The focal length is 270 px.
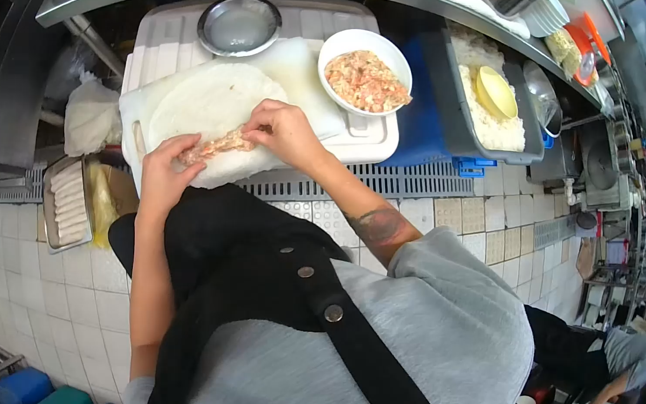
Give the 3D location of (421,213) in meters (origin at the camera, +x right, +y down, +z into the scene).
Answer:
(0.495, 0.060, 1.283)

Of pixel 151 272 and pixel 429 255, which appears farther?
pixel 151 272

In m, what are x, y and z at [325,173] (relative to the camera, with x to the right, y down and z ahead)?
(0.004, -0.039, 0.367)

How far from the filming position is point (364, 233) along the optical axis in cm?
38.5

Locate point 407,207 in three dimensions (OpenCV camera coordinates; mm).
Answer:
(413, 29, 1262)

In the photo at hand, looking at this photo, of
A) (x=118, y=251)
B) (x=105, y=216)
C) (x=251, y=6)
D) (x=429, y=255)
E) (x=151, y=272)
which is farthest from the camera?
(x=105, y=216)

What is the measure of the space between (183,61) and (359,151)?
37.3 centimetres

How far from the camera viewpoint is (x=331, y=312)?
19.3 centimetres

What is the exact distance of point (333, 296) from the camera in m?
0.205

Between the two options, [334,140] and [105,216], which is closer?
[334,140]

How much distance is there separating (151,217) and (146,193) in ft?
0.114

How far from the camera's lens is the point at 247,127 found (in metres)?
0.381

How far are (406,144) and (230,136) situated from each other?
1.038m

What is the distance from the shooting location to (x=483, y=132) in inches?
22.21

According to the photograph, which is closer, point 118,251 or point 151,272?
point 151,272

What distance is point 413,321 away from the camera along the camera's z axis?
172 mm

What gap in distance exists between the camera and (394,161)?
4.052ft

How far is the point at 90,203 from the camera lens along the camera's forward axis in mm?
591

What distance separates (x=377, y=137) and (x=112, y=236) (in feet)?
2.089

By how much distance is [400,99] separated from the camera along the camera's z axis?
1.362 feet

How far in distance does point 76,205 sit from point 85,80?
16.43 inches

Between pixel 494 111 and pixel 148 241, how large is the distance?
766 millimetres

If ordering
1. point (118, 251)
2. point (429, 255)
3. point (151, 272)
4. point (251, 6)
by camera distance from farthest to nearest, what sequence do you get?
point (118, 251) > point (251, 6) > point (151, 272) > point (429, 255)
